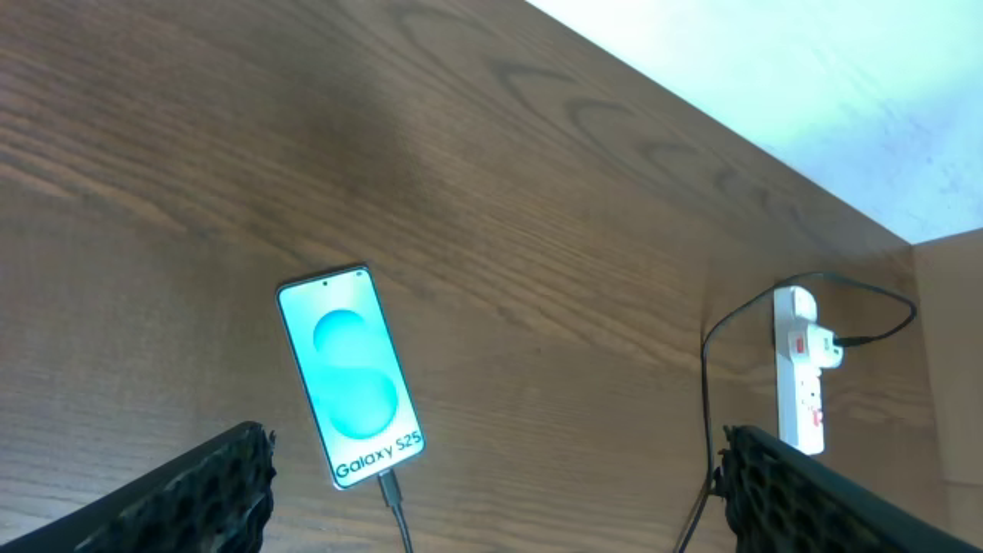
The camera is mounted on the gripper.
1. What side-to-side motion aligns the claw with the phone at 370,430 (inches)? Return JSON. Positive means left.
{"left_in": 3.5}
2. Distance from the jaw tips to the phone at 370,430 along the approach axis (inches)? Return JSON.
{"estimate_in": 7.9}
